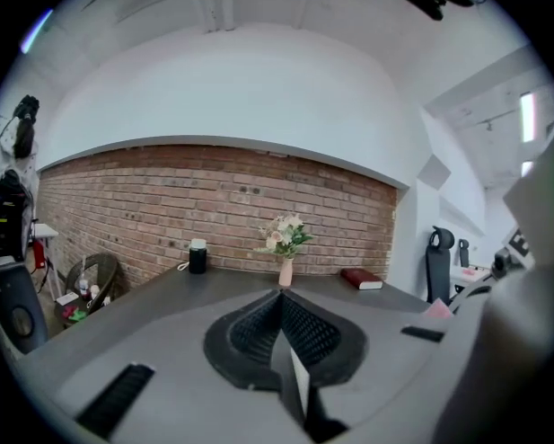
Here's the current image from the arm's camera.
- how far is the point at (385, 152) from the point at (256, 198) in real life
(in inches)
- From the point at (256, 198) to the point at (385, 152) it is 35.4 inches.
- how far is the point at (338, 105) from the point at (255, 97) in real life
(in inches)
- From the point at (255, 97) to the point at (338, 105) it is 20.2 inches.
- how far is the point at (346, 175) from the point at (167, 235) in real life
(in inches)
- From the point at (167, 235) to the point at (346, 175) it is 45.8 inches.
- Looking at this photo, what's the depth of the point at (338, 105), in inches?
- In this image, the depth of the point at (338, 105) is roughly 25.3 inches.
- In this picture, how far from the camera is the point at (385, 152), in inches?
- The distance from the camera to the point at (385, 152) is 27.1 inches.
